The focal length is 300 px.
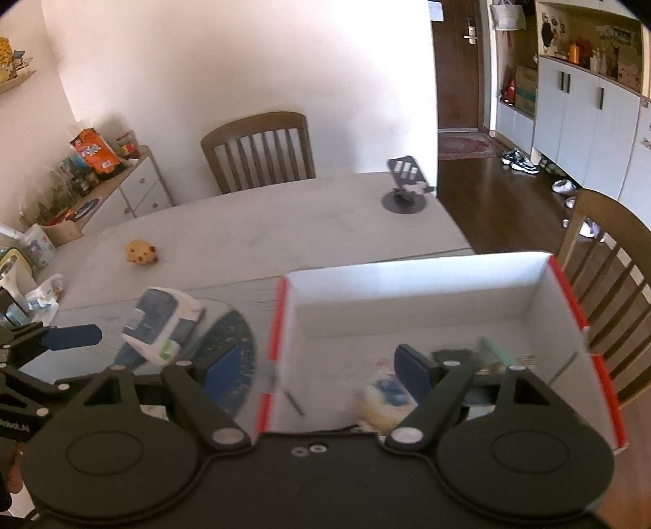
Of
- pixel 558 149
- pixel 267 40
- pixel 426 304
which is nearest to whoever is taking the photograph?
pixel 426 304

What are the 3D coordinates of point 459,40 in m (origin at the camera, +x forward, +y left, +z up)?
(1.904, -1.286, 2.176)

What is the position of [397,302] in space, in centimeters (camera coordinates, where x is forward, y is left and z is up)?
(31.0, -8.2, -2.5)

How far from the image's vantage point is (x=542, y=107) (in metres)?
1.532

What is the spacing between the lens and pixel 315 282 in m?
0.294

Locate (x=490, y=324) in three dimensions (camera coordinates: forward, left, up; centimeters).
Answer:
(32.3, -20.8, -5.6)

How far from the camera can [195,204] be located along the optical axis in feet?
2.226

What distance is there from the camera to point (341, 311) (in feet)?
1.057

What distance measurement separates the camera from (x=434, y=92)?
3.386 ft

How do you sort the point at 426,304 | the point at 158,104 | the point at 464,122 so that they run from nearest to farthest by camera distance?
the point at 426,304, the point at 158,104, the point at 464,122

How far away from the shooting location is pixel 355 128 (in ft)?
3.842

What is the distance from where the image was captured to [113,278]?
54.1cm

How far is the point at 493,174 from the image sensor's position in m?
1.950

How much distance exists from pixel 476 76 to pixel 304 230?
291.7cm

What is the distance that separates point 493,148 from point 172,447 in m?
2.975

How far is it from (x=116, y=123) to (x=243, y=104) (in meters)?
0.619

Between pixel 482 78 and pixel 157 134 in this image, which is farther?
pixel 482 78

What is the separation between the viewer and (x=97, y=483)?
3.2 cm

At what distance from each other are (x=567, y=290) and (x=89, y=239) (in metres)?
1.049

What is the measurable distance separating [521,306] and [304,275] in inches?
10.12

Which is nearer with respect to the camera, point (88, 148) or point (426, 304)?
point (426, 304)

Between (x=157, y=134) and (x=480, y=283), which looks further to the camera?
(x=157, y=134)

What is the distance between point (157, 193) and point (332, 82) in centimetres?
91.1
